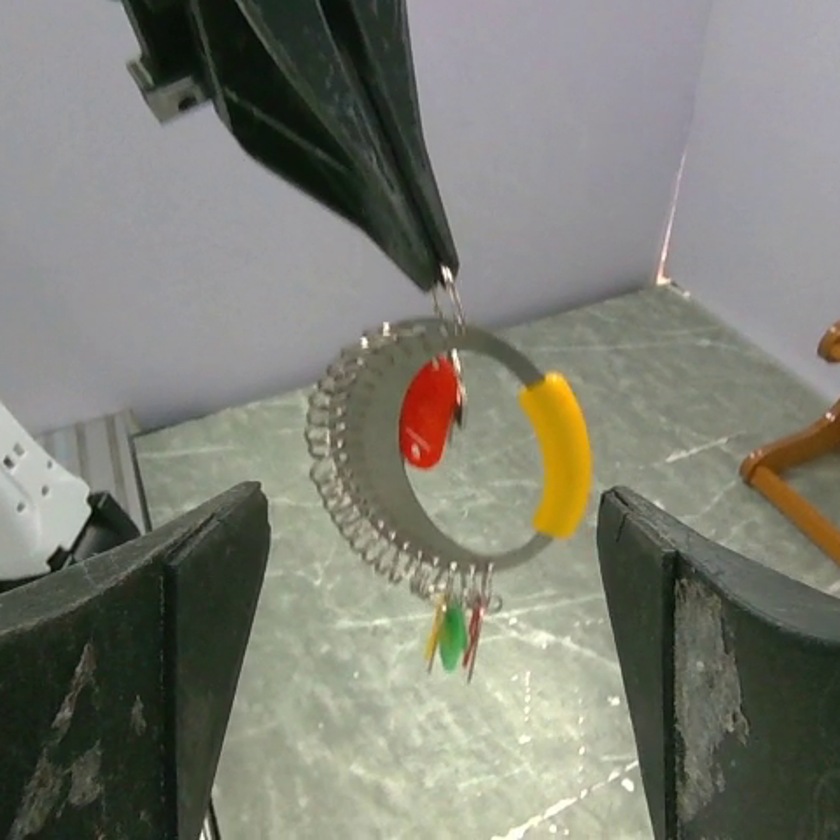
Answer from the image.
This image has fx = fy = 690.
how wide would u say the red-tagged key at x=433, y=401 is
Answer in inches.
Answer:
0.7 inches
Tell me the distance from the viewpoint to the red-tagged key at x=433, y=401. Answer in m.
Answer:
0.218 meters
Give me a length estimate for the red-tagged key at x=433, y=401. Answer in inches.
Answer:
1.4 inches
